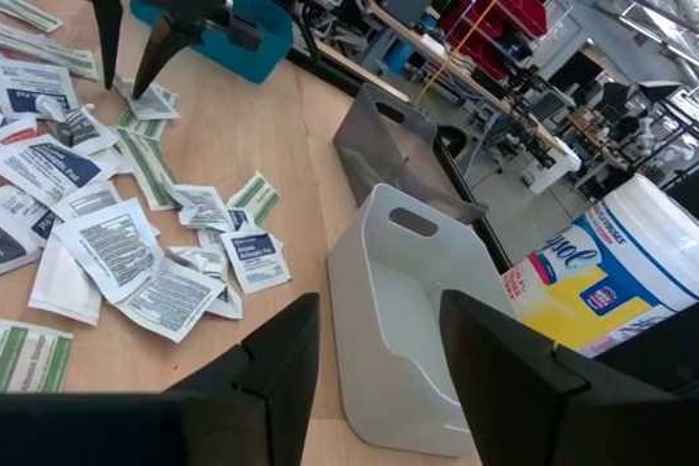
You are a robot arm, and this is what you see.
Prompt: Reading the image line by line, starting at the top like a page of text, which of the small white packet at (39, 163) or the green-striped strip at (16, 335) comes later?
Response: The green-striped strip

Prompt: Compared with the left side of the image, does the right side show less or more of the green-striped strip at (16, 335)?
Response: Less

